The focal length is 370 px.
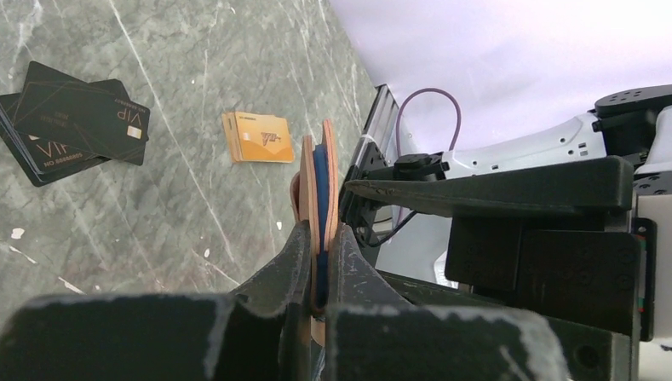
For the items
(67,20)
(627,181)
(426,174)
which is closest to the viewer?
(627,181)

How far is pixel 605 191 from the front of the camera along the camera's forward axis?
0.14 meters

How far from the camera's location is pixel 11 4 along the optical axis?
0.26 m

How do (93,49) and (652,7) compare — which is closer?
(93,49)

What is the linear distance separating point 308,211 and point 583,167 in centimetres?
11.7

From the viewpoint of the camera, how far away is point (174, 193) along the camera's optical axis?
0.33 meters

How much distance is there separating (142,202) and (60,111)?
8.7 cm

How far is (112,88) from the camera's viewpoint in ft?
0.98

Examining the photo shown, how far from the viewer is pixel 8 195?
0.24m

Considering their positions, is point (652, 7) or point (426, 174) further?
point (652, 7)

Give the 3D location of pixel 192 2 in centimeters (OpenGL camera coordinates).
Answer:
(-15.3, 20.2, -39.4)

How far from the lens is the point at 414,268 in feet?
2.44

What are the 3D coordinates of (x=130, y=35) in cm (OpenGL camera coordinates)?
(-18.2, 13.8, -32.7)

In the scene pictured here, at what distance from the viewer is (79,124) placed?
273 millimetres

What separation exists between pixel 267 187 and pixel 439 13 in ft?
1.56

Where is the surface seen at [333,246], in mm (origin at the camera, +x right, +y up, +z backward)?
(-1, -17, -115)

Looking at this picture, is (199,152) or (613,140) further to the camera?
(613,140)

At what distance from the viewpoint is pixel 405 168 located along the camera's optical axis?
544 millimetres

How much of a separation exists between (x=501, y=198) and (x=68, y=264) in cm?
27.9

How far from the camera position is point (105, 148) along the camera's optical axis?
28.5cm

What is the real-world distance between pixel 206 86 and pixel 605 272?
0.37 meters

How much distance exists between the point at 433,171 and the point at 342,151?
0.15m

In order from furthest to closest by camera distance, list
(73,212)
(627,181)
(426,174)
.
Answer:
(426,174), (73,212), (627,181)
